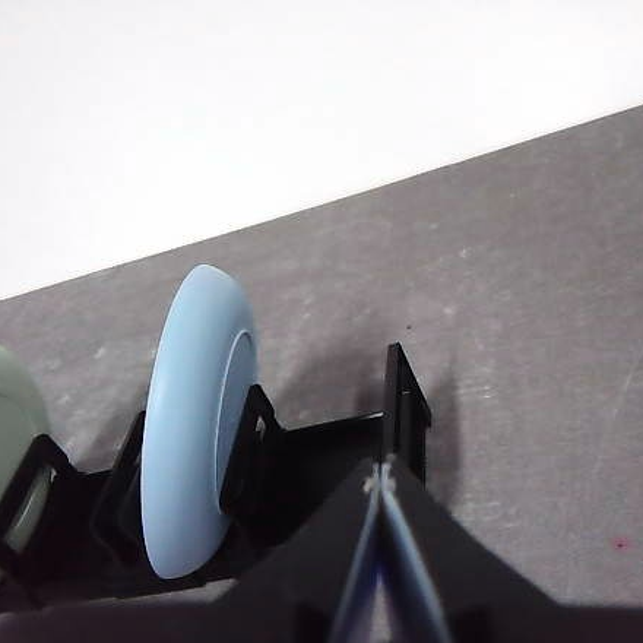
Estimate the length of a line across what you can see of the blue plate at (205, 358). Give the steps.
Physical size: about 18.1 cm
Edge pixels: (165, 577), (224, 273)
Size in pixels = sqrt((224 - 165)^2 + (577 - 273)^2) = 310 px
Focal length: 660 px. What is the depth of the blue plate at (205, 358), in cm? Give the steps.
Distance from the camera = focal length * physical size / size in pixels = 660 * 18.1 / 310 = 38.5 cm
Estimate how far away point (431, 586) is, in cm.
8.4
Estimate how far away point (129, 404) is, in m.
0.653
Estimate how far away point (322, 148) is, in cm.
79.4
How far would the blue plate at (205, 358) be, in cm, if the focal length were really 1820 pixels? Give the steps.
Distance from the camera = focal length * physical size / size in pixels = 1820 * 18.1 / 310 = 106.3 cm
